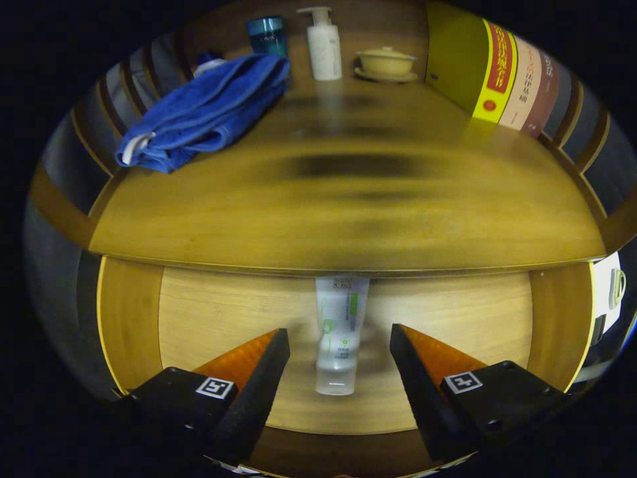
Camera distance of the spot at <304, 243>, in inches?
4.6 in
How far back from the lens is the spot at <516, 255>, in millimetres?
94 mm
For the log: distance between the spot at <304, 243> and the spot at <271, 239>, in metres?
0.019 m
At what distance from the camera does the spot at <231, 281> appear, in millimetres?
218 mm
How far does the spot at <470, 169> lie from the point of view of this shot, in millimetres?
127 mm
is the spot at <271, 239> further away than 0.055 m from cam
Yes
